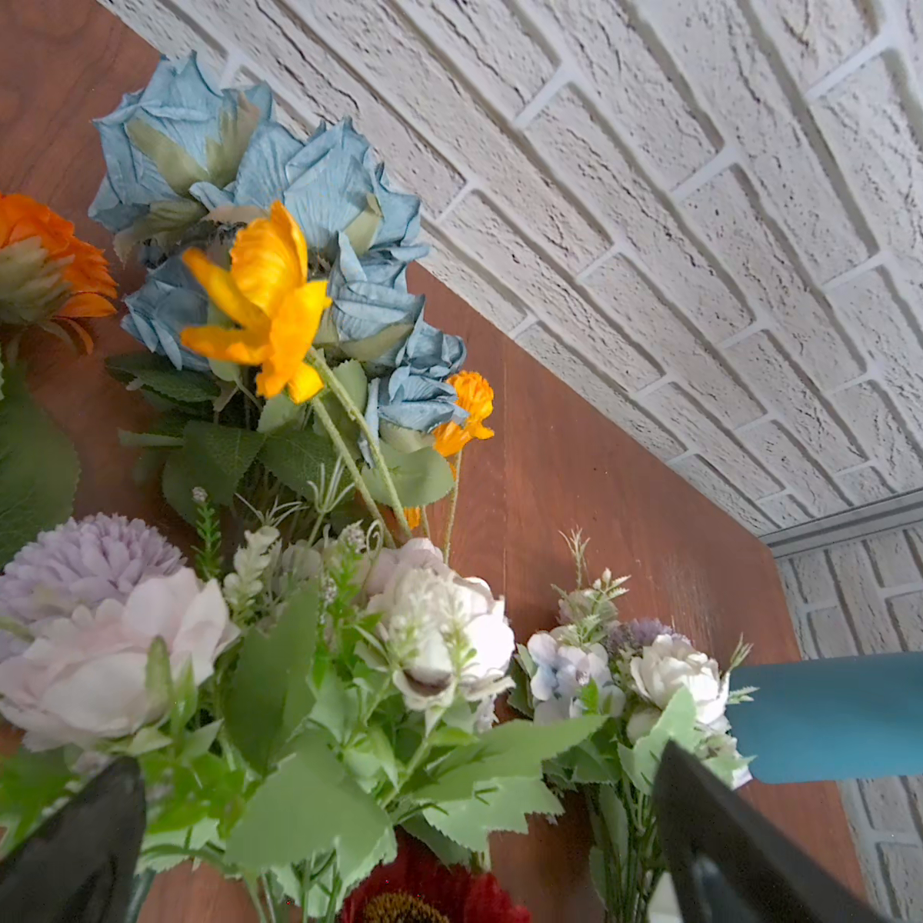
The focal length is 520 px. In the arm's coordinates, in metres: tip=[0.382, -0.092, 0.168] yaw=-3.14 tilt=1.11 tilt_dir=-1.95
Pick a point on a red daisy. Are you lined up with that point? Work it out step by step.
Red daisy: pixel (418, 889)
Going straight down, the gripper lands at: (280, 787)
Error right in the picture ≈ 0.121 m
Error up in the picture ≈ -0.037 m
Picture right, in the arm's axes = (cos(yaw), sin(yaw)) = (cos(-3.14), sin(-3.14)) = (-1.000, -0.002)
Picture up, in the arm's axes = (-sin(yaw), cos(yaw)) = (0.002, -1.000)
Move = error right × picture right + error up × picture up = 0.121 × (-1.000, -0.002) + (-0.037) × (0.002, -1.000) = (-0.121, 0.037) m
Goal = tip + move = (0.382, -0.092) + (-0.121, 0.037) = (0.261, -0.055) m
Length of the move = √((-0.121)² + 0.037²) = 0.127 m
Lined up (within 0.02 m)? 0.127 ≥ 0.02, so no
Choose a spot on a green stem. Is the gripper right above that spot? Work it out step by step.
Green stem: pixel (326, 373)
Going straight down, the gripper lands at: (280, 787)
Error right in the picture ≈ 0.015 m
Error up in the picture ≈ 0.146 m
Picture right, in the arm's axes = (cos(yaw), sin(yaw)) = (cos(-3.14), sin(-3.14)) = (-1.000, -0.002)
Picture up, in the arm's axes = (-sin(yaw), cos(yaw)) = (0.002, -1.000)
Move = error right × picture right + error up × picture up = 0.015 × (-1.000, -0.002) + 0.146 × (0.002, -1.000) = (-0.015, -0.146) m
Goal = tip + move = (0.382, -0.092) + (-0.015, -0.146) = (0.367, -0.238) m
Length of the move = √((-0.015)² + (-0.146)²) = 0.147 m
Lined up (within 0.02 m)? 0.147 ≥ 0.02, so no
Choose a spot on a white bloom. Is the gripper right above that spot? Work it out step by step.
White bloom: pixel (74, 697)
Going straight down, the gripper lands at: (280, 787)
Error right in the picture ≈ -0.045 m
Error up in the picture ≈ 0.018 m
Picture right, in the arm's axes = (cos(yaw), sin(yaw)) = (cos(-3.14), sin(-3.14)) = (-1.000, -0.002)
Picture up, in the arm's axes = (-sin(yaw), cos(yaw)) = (0.002, -1.000)
Move = error right × picture right + error up × picture up = -0.045 × (-1.000, -0.002) + 0.018 × (0.002, -1.000) = (0.045, -0.018) m
Goal = tip + move = (0.382, -0.092) + (0.045, -0.018) = (0.427, -0.110) m
Length of the move = √(0.045² + (-0.018)²) = 0.048 m
Lined up (within 0.02 m)? 0.048 ≥ 0.02, so no
